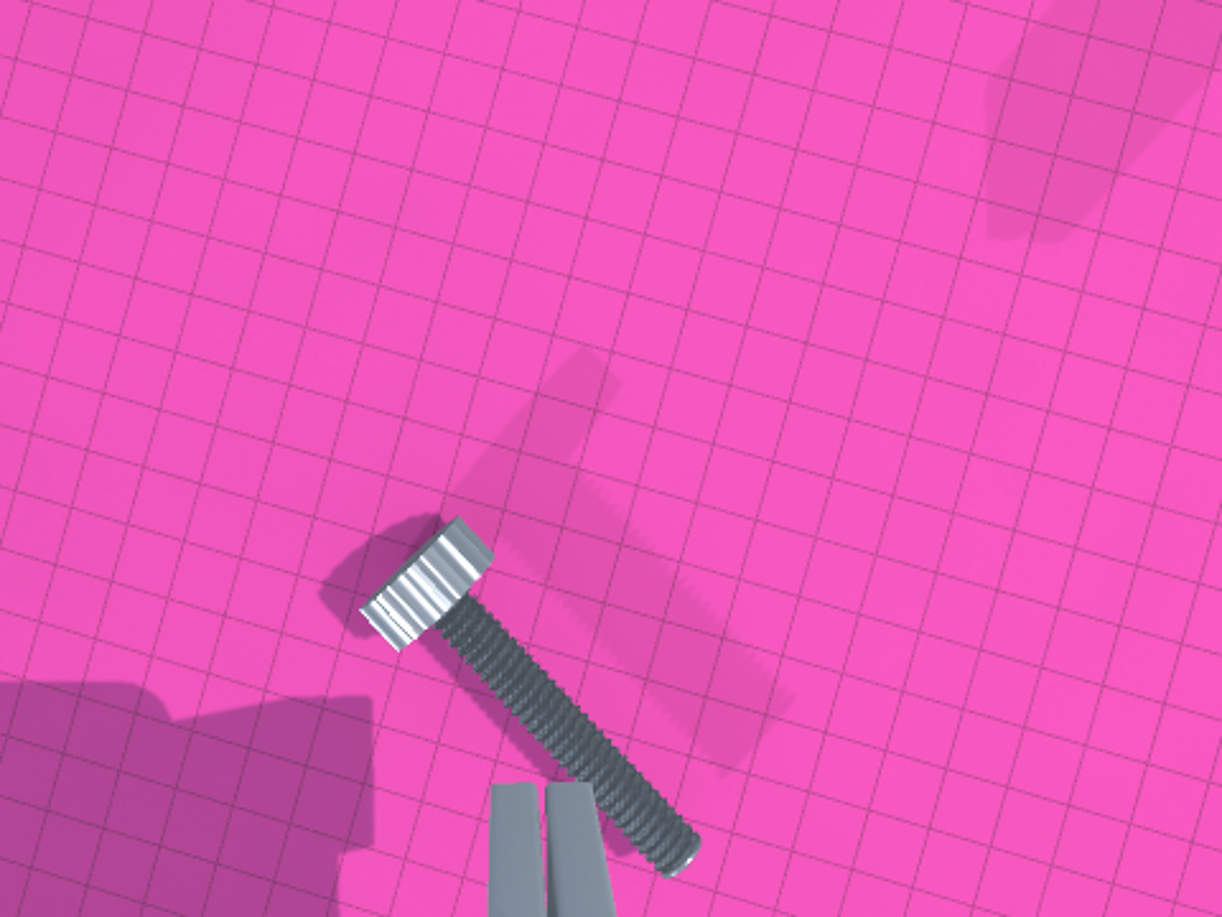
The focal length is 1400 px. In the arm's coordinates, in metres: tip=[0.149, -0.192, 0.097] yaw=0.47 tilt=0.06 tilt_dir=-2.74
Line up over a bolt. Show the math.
Bolt: at (525, 689)
Spot straight below the gripper: (551, 729)
Offset right in the image ~ -0.004 m
Offset up in the image ~ 0.010 m
Image right, in the arm's axes = (cos(yaw), sin(yaw)) = (cos(0.47), sin(0.47)) = (0.892, 0.453)
Image up, in the arm's axes = (-sin(yaw), cos(yaw)) = (-0.453, 0.892)
Move = offset right * image right + offset up * image up = -0.004 * (0.892, 0.453) + 0.010 * (-0.453, 0.892) = (-0.008, 0.007) m
Target = tip + move = (0.149, -0.192) + (-0.008, 0.007) = (0.141, -0.185) m
Distance to move = sqrt((-0.008)**2 + 0.007**2) = 0.011 m
Lined up before moving (within 0.02 m)? 0.011 < 0.02, so yes
